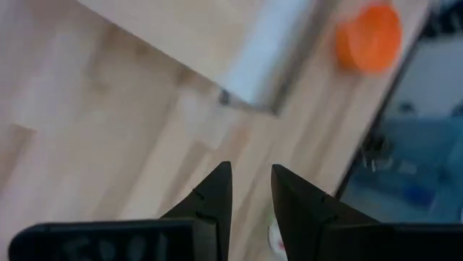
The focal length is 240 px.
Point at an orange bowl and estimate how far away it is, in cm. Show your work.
Pixel: (369, 35)
Endpoints: (336, 38), (401, 38)
Size in pixels = 401 - 336 = 65 px
Physical size ~ 13.3 cm
Depth = focal length * physical size / size in pixels = 240 * 13.3 / 65 = 49.1 cm
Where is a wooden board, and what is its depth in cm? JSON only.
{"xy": [135, 131], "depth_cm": 36.1}
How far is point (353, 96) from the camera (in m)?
0.515
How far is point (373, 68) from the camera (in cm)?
48.6
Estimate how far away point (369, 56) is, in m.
0.485
